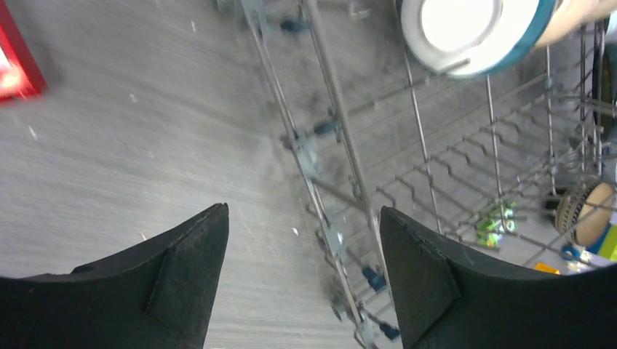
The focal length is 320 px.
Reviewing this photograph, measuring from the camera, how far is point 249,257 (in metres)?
0.32

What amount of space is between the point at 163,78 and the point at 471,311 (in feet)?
0.84

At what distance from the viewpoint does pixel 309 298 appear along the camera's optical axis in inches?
14.26

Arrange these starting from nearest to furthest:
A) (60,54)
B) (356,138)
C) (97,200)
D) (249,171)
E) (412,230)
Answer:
(412,230) → (60,54) → (97,200) → (249,171) → (356,138)

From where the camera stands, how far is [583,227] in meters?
0.54

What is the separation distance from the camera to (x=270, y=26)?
0.27m

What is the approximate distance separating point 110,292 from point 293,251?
283 mm

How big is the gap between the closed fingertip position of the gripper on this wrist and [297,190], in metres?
0.17

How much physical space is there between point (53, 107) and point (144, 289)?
21.7cm

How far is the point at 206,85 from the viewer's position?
0.26 metres

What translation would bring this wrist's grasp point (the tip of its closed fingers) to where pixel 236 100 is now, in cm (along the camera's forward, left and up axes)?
(12.4, 6.0, 8.4)

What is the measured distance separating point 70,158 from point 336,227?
9.91 inches

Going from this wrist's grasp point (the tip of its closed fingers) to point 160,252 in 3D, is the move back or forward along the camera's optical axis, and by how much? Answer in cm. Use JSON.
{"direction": "back", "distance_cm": 6.1}

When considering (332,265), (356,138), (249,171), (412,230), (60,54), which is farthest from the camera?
(332,265)

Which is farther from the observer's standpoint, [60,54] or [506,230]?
[506,230]

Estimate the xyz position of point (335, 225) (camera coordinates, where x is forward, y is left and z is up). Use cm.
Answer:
(35.2, -3.1, -5.5)

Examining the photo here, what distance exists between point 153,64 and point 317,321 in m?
0.32

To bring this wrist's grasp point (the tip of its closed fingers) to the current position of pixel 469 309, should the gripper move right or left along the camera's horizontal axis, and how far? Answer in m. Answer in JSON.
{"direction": "right", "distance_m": 0.037}

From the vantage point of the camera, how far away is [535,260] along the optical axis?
0.57m

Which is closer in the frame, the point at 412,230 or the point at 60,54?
the point at 412,230

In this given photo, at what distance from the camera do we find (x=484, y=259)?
0.279 feet

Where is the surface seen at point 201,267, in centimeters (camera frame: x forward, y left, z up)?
(11.2, 3.8, -3.2)

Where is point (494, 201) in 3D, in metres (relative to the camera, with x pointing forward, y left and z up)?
(0.468, -0.279, -0.036)

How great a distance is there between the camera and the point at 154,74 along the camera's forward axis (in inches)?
9.52

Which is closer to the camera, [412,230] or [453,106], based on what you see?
[412,230]

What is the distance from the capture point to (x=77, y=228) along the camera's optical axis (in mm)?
244

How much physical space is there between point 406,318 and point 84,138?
24.9cm
